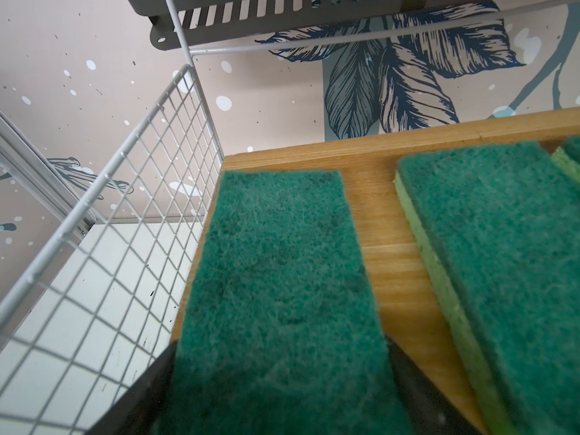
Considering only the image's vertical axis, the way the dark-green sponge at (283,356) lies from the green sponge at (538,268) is down.
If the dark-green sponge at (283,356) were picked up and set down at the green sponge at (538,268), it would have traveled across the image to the right.
